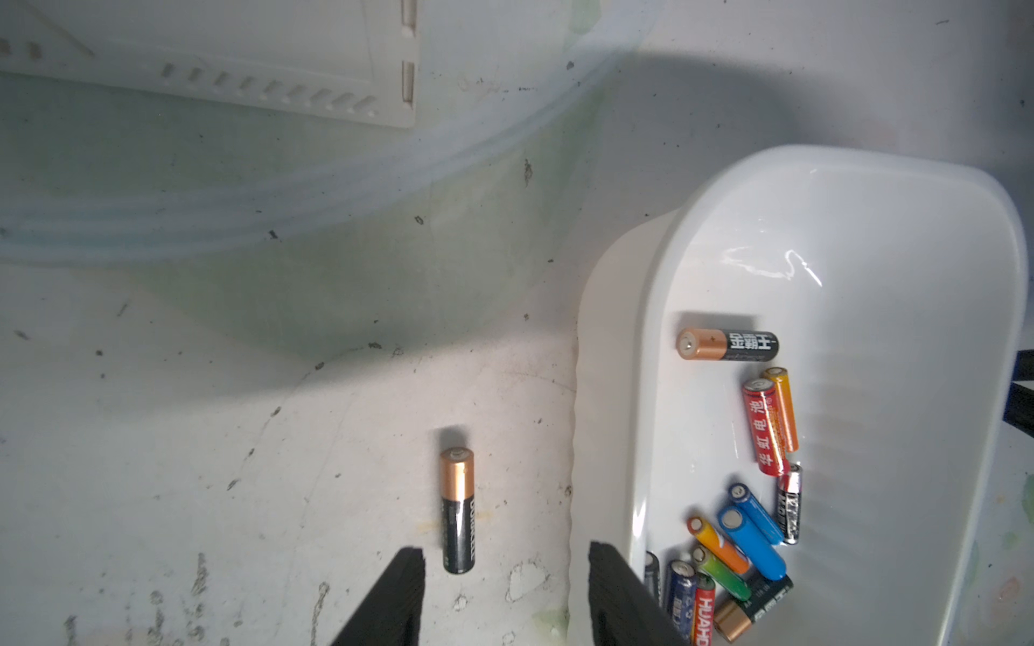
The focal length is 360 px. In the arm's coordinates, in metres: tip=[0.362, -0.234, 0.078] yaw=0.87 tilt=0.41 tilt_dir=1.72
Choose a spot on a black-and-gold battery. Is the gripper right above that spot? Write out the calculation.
Black-and-gold battery: pixel (459, 512)
Spot straight below the gripper: (468, 453)
Gap right in the picture: about -0.005 m
Gap up in the picture: about -0.022 m
Picture right, in the arm's axes = (cos(yaw), sin(yaw)) = (cos(0.87), sin(0.87)) = (0.645, 0.764)
Picture up, in the arm's axes = (-sin(yaw), cos(yaw)) = (-0.764, 0.645)
Move = gap right * picture right + gap up * picture up = -0.005 * (0.645, 0.764) + (-0.022) * (-0.764, 0.645) = (0.014, -0.018) m
Target = tip + move = (0.362, -0.234) + (0.014, -0.018) = (0.376, -0.252) m
Length of the move = sqrt(0.014^2 + (-0.018)^2) = 0.023 m
Lined up (within 0.02 m)? 0.023 >= 0.02, so no
